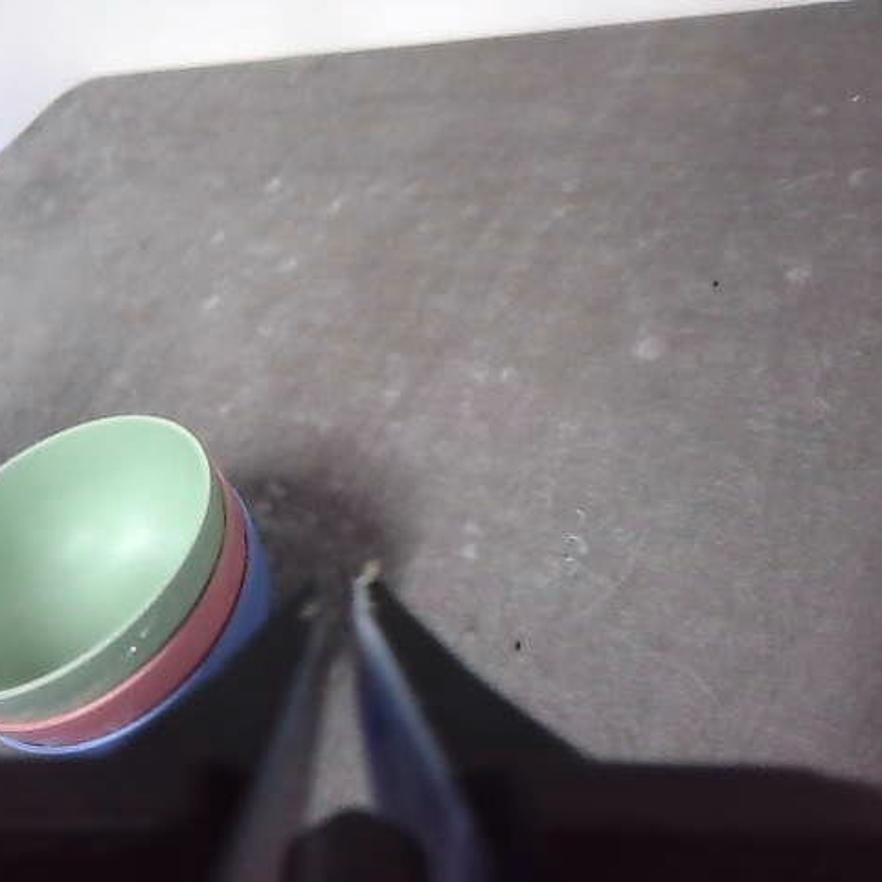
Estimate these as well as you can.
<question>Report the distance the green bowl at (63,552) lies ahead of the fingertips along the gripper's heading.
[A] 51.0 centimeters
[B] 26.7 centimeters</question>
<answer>[B] 26.7 centimeters</answer>
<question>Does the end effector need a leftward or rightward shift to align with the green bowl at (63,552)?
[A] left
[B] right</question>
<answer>[A] left</answer>
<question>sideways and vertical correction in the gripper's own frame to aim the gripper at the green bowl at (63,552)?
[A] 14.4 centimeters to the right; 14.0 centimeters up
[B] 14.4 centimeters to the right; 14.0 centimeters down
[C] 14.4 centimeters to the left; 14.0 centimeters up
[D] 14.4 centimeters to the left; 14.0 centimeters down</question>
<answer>[D] 14.4 centimeters to the left; 14.0 centimeters down</answer>
